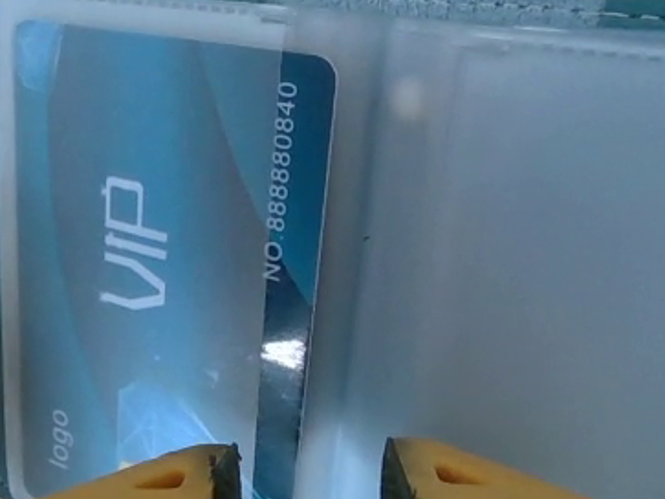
To center the gripper on the teal credit card @ [165, 255], go left or right? -> Should be left.
How deep is the teal credit card @ [165, 255] relative to the fingertips, in the gripper's pointing direction? -> 2.4 cm forward.
how about the teal credit card @ [165, 255], up or down from the gripper axis in the gripper cam? -> The gripper should go up.
